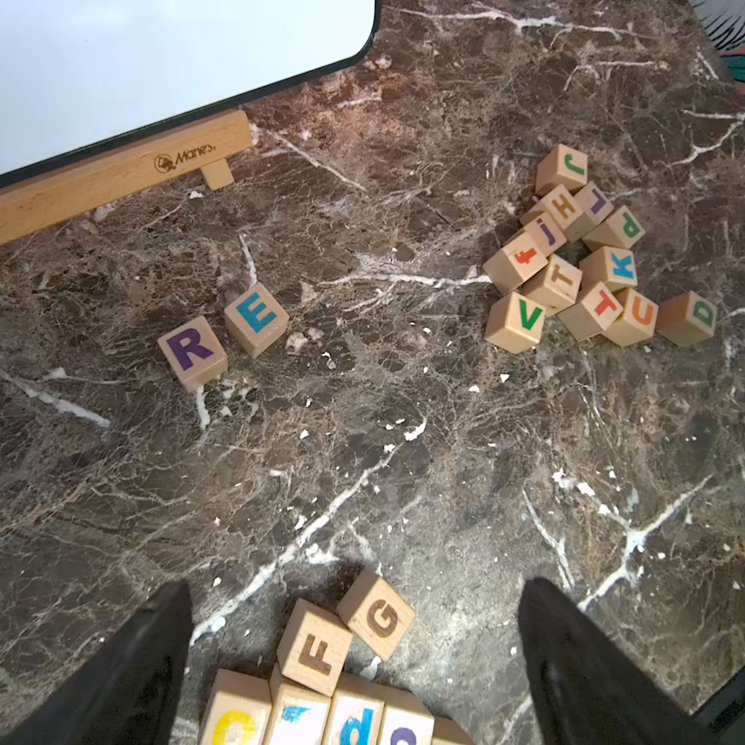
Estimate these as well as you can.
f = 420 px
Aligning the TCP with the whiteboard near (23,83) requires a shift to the left.
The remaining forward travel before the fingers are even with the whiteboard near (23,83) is seventeen centimetres.
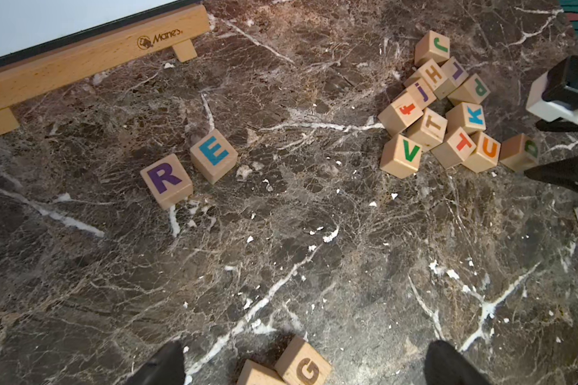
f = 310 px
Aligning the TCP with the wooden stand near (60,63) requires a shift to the left.
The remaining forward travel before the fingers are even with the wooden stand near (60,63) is sixteen centimetres.
